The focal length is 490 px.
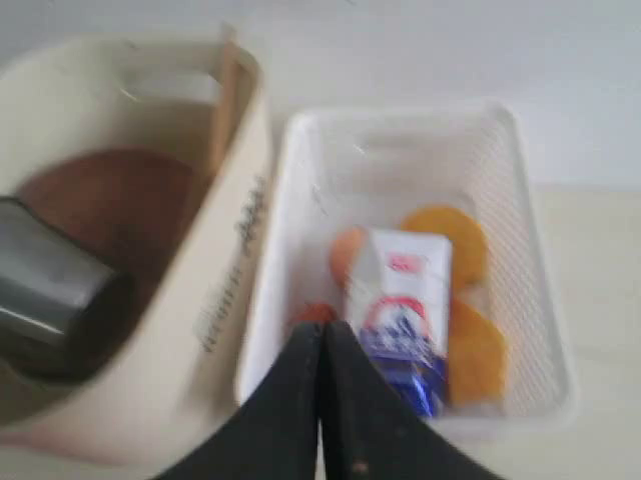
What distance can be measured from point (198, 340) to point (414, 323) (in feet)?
0.344

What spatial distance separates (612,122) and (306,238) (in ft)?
0.720

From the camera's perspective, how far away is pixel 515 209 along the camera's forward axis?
0.949 ft

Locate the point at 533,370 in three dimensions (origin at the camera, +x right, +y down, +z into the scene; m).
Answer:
(0.105, 0.074, 0.244)

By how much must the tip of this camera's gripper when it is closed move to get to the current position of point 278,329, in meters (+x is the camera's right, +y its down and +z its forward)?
(-0.025, 0.030, 0.167)

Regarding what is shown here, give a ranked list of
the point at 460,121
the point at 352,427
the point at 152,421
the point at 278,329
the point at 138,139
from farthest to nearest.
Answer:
the point at 138,139 > the point at 460,121 > the point at 278,329 > the point at 152,421 > the point at 352,427

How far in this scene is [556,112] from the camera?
1.057ft

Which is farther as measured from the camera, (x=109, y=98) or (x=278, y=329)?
(x=109, y=98)

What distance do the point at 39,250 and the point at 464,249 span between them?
237mm

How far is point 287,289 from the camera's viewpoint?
314 mm

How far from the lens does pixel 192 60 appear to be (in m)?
0.335

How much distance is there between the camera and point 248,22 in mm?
310

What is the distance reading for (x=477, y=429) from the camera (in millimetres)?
208

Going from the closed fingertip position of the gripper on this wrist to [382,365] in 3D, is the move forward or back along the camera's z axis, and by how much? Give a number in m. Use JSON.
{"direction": "forward", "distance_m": 0.113}

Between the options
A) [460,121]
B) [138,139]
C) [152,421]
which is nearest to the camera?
[152,421]

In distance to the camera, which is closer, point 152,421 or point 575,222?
point 152,421

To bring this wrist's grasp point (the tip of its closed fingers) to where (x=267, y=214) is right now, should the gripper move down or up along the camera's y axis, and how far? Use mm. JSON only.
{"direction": "up", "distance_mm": 37}

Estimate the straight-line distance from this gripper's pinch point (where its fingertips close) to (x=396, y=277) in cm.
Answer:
13.6

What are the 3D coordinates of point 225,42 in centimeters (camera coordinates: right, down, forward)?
(-6.0, -11.5, 32.0)

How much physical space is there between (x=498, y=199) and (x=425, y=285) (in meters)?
0.109

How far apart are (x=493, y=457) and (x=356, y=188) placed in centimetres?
20.4

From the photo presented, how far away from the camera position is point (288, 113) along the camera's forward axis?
36.4 cm

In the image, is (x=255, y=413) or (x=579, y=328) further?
(x=579, y=328)

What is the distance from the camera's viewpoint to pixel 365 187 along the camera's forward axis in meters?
0.387

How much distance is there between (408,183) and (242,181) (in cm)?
16.8

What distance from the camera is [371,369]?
9.2cm

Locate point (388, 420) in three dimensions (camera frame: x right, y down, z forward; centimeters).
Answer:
(1.1, 3.1, 7.6)
